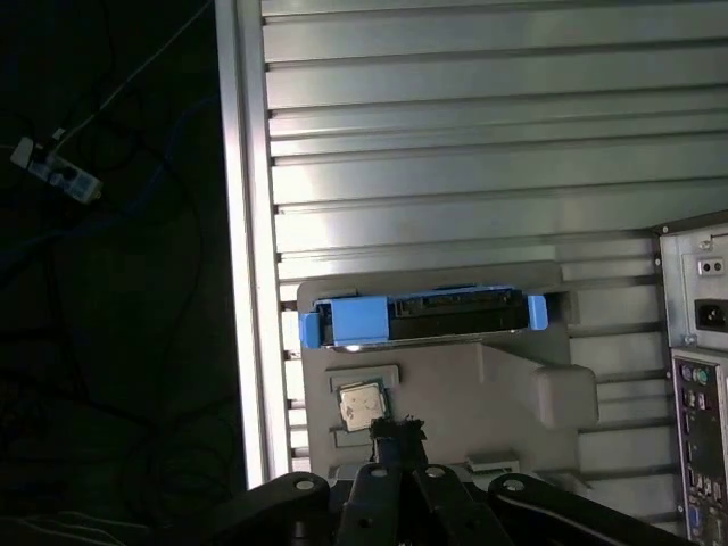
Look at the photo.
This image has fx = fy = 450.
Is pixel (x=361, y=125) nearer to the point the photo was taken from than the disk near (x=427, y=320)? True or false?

False.

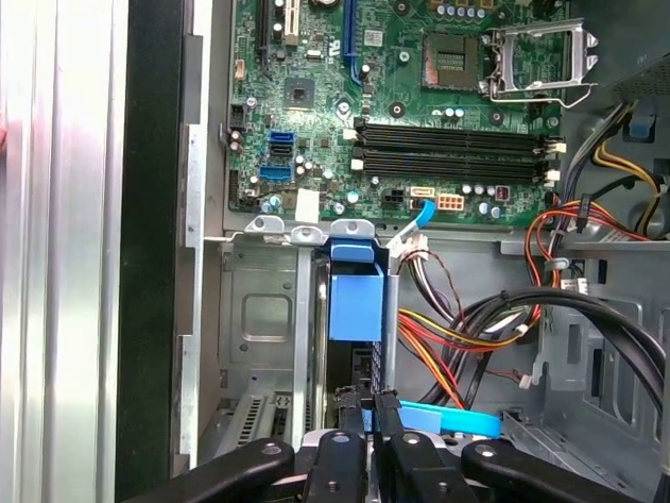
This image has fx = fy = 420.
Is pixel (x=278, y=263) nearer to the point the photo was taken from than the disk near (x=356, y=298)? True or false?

False.

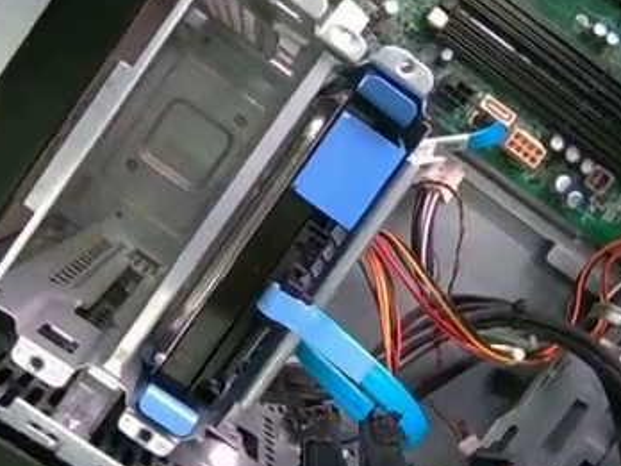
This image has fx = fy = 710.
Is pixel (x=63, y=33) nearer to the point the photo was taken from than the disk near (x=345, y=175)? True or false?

True.

